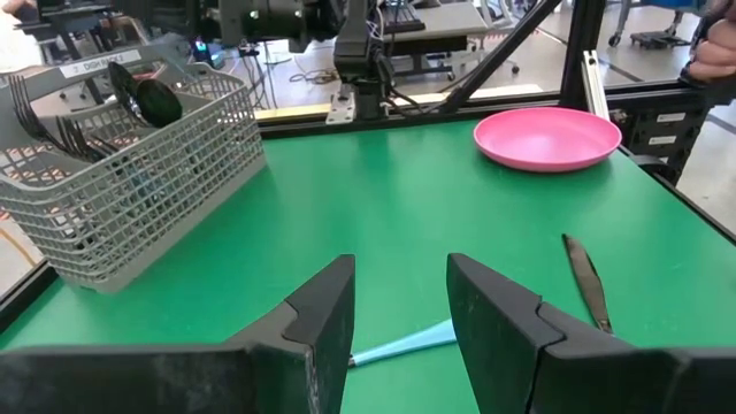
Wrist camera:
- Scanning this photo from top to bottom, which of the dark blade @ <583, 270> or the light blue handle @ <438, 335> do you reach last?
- The light blue handle
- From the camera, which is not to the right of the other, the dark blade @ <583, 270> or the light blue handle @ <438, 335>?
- The light blue handle
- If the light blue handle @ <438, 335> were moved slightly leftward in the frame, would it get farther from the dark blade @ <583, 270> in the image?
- Yes
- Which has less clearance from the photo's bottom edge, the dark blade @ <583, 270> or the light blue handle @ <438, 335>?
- The light blue handle
